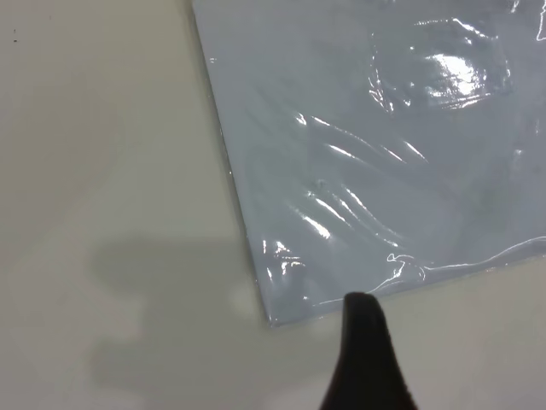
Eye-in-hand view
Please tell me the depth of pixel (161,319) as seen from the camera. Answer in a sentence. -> The camera's distance to pixel (161,319) comes out to 12.9 in.
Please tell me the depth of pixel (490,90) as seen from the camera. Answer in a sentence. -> The camera's distance to pixel (490,90) comes out to 14.9 in.
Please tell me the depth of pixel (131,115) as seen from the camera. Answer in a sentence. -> The camera's distance to pixel (131,115) comes out to 13.4 in.
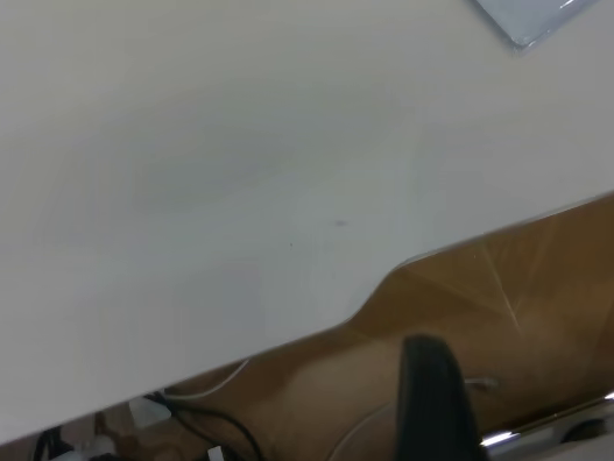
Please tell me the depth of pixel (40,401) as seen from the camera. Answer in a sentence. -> The camera's distance to pixel (40,401) comes out to 16.7 in.
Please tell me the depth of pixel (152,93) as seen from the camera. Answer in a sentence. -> The camera's distance to pixel (152,93) comes out to 18.4 in.
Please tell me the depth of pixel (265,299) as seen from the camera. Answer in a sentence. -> The camera's distance to pixel (265,299) comes out to 17.3 in.
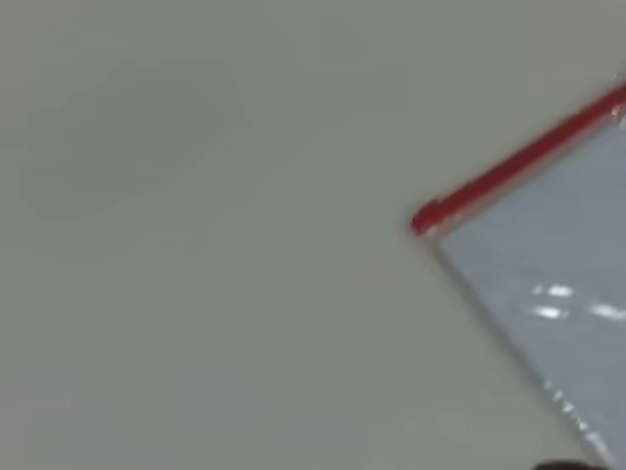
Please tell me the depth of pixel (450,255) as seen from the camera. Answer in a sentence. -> The camera's distance to pixel (450,255) comes out to 27.9 in.
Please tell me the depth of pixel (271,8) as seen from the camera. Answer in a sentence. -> The camera's distance to pixel (271,8) comes out to 30.1 in.
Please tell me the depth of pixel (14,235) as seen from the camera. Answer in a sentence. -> The camera's distance to pixel (14,235) comes out to 28.0 in.
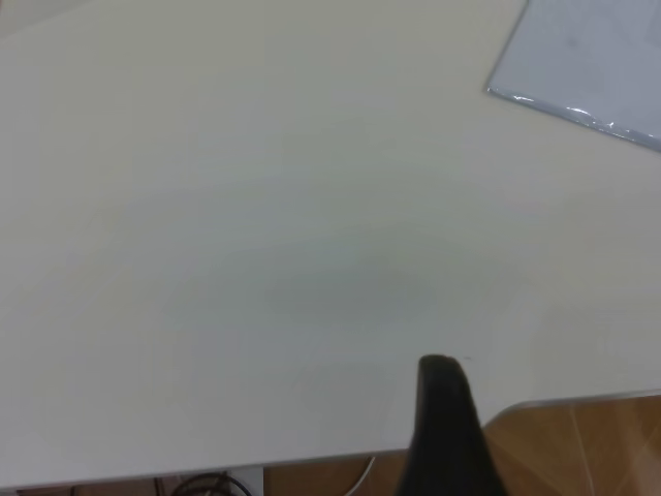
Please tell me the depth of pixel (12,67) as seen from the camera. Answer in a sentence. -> The camera's distance to pixel (12,67) comes out to 23.9 in.
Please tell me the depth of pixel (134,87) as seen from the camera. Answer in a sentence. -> The camera's distance to pixel (134,87) comes out to 23.3 in.
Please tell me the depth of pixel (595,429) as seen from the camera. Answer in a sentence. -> The camera's distance to pixel (595,429) comes out to 50.3 in.
